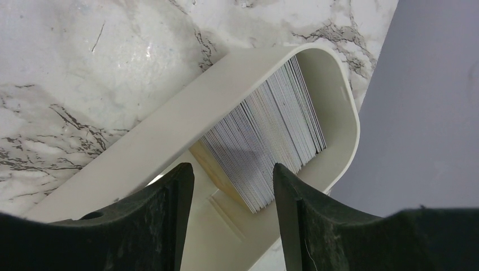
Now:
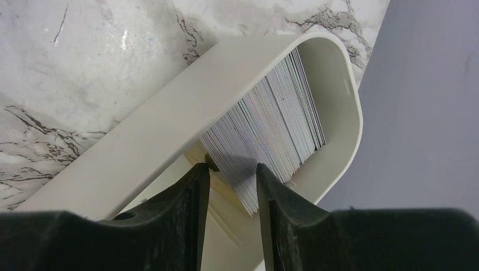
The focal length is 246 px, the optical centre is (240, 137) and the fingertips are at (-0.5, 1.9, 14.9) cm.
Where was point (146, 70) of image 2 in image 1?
[166, 76]
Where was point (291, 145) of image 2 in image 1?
[293, 148]
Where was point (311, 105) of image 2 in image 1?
[311, 110]
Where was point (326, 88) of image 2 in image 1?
[326, 95]
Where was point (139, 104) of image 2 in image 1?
[159, 106]
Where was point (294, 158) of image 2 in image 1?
[295, 160]
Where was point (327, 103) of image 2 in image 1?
[326, 108]
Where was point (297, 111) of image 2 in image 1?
[297, 115]
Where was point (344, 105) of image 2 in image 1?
[341, 110]
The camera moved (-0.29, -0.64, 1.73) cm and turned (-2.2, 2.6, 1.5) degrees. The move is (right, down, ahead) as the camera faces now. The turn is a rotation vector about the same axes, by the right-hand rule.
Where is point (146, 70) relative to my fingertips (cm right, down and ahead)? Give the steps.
In image 1: (166, 76)
Lens distortion: small
Without the rotation = (166, 76) rotated by (2.2, -2.6, -1.5) degrees = (151, 67)
Disparity in x = 151 − 146 = 5 px, too small to triangulate
Depth by eye ≈ 15.2 cm
Right of the camera = (x − centre x) × depth ÷ focal length = (146 − 240) × 15.2 ÷ 246 = -5.8 cm
Down from the camera = (y − centre y) × depth ÷ focal length = (70 − 137) × 15.2 ÷ 246 = -4.1 cm
Offset = (right, down, depth) − fingertips = (-5.8, -4.1, 15.2) − (-0.5, 1.9, 14.9) = (-5.3, -6.0, 0.3) cm
Between the fingers? no
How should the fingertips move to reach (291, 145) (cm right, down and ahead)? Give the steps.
In image 1: (293, 148)
Lens distortion: small
Without the rotation = (293, 148) rotated by (2.2, -2.6, -1.5) degrees = (282, 137)
Disparity in x = 282 − 291 = -9 px, too small to triangulate
Depth by eye ≈ 16.7 cm
Right of the camera = (x − centre x) × depth ÷ focal length = (291 − 240) × 16.7 ÷ 246 = 3.5 cm
Down from the camera = (y − centre y) × depth ÷ focal length = (145 − 137) × 16.7 ÷ 246 = 0.5 cm
Offset = (right, down, depth) − fingertips = (3.5, 0.5, 16.7) − (-0.5, 1.9, 14.9) = (4.0, -1.4, 1.8) cm
Between the fingers? no
